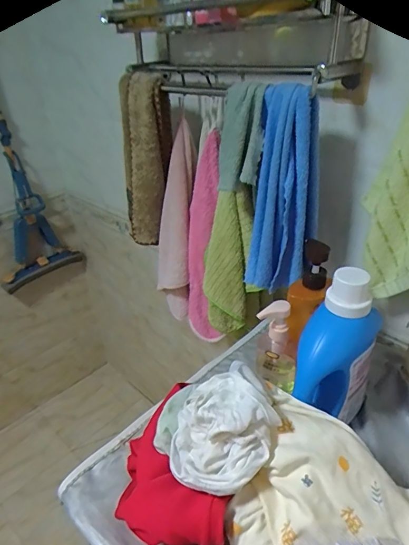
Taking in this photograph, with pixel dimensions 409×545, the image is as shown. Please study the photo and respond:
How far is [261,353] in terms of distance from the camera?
67.2 centimetres

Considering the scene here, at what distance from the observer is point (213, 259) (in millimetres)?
822

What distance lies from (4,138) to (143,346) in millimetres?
1017

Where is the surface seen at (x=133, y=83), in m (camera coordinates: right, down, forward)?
(-0.147, -0.390, 0.791)

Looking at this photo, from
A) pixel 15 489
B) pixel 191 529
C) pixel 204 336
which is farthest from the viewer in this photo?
pixel 15 489

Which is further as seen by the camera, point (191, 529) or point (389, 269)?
point (389, 269)

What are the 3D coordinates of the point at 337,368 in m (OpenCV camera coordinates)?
(0.179, 0.129, 0.517)

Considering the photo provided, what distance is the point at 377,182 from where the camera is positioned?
0.65m

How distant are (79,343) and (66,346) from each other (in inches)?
2.58

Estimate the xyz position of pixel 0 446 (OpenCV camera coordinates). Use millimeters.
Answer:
(-886, 756, 1668)

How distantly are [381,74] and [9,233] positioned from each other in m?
1.30

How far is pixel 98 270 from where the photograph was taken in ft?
5.48

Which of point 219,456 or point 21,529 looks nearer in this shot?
point 219,456

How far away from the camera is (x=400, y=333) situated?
0.76 meters

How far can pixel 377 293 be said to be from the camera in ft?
2.21

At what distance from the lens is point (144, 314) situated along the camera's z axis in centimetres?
160.7

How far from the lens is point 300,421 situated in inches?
19.08

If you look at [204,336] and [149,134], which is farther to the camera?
[204,336]

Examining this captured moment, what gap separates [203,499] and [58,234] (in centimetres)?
138.9

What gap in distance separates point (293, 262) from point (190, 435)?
0.35 meters

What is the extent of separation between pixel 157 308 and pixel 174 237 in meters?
0.59

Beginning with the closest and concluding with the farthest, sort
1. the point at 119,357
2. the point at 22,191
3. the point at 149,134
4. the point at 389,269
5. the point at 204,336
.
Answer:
the point at 389,269
the point at 149,134
the point at 204,336
the point at 22,191
the point at 119,357

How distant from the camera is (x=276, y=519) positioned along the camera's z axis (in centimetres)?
43.7
